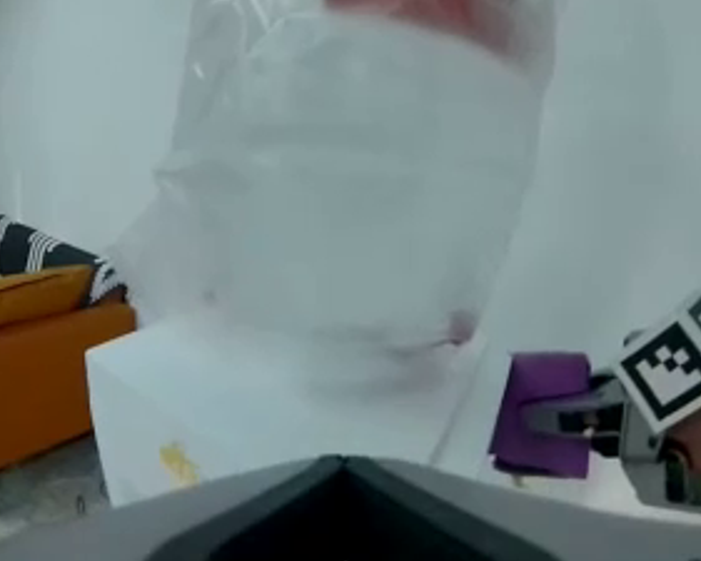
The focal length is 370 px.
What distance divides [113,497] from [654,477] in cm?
47.9

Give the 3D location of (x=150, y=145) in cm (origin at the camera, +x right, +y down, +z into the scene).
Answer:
(-58.8, -39.8, 99.3)

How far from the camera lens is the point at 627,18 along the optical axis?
17.31 inches

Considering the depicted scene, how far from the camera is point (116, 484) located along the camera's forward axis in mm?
287

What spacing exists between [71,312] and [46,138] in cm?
93.8

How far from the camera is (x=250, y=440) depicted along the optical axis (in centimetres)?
19.8

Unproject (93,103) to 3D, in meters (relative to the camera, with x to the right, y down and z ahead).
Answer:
(-0.925, -0.638, 1.118)

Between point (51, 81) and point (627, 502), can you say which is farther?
point (51, 81)

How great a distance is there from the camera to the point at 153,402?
0.215 m

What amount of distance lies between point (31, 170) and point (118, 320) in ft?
3.485

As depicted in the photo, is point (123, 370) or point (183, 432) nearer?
point (183, 432)

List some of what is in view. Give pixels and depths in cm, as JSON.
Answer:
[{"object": "orange sofa", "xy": [3, 347], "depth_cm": 78.3}, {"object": "big bottle", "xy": [375, 88], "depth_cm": 17.0}]

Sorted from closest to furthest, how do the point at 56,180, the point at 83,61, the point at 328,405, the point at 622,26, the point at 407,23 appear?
the point at 407,23, the point at 328,405, the point at 622,26, the point at 83,61, the point at 56,180

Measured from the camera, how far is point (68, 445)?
1142mm

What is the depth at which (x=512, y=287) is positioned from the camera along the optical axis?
60.7 centimetres

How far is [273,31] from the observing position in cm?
16.3

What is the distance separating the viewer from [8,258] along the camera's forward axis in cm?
153.1

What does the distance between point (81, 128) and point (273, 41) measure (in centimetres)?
148.0
